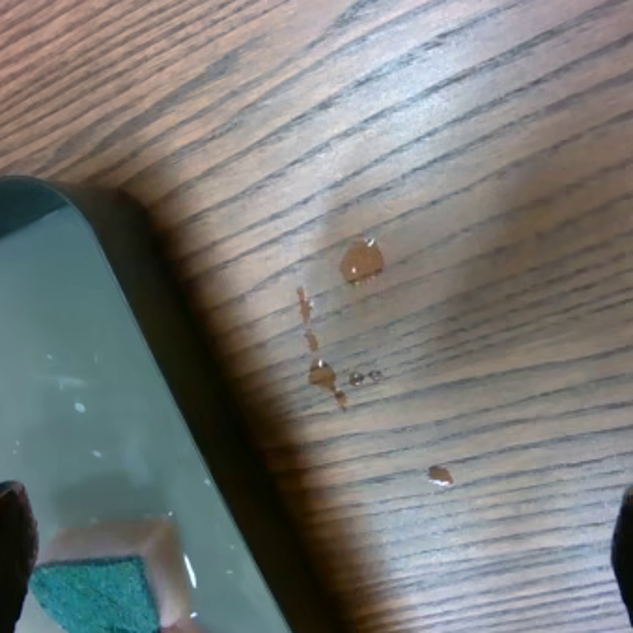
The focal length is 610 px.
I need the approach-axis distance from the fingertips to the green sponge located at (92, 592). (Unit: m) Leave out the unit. 0.082
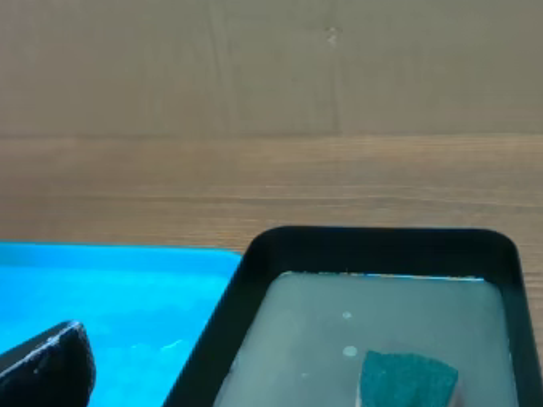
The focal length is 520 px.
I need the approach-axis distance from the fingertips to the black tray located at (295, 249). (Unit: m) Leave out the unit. 0.262
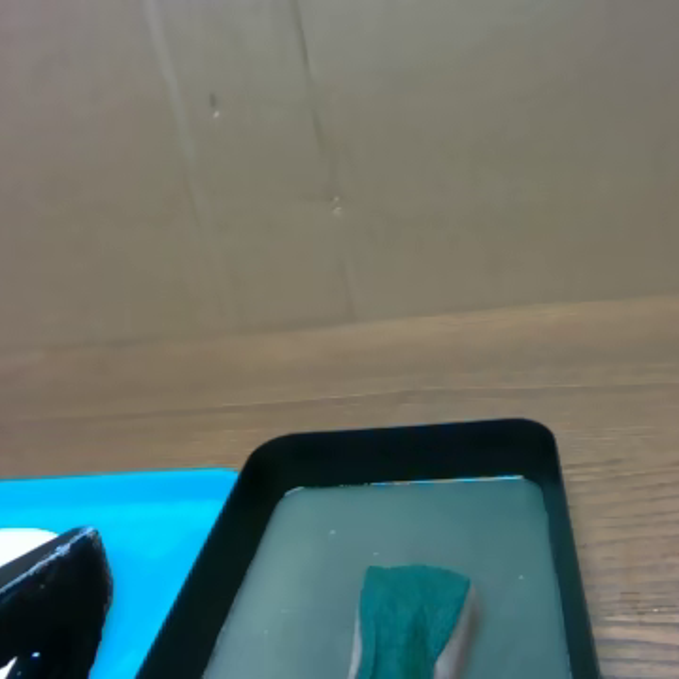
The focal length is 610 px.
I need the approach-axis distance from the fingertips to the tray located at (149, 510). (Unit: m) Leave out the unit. 0.254
